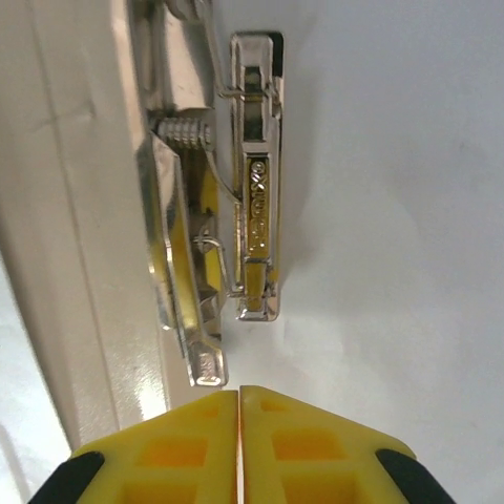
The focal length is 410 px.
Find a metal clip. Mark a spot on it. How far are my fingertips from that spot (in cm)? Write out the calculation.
Where the fingertips would meet: at (240, 407), depth ≈ 9.3 cm
Metal clip: at (174, 60), depth ≈ 8.4 cm
Forward = object depth - fingertip depth = 8.4 - 9.3 = -0.9 cm
Right of the fingertips ≈ -1.4 cm
Down from the fingertips ≈ -7.5 cm
Total distance = √(forward² + right² + down²) = √((-0.9)² + (-1.4)² + (-7.5)²) = 7.7 cm
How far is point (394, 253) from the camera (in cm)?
10.6
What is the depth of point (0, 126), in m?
0.095
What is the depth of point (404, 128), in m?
0.091
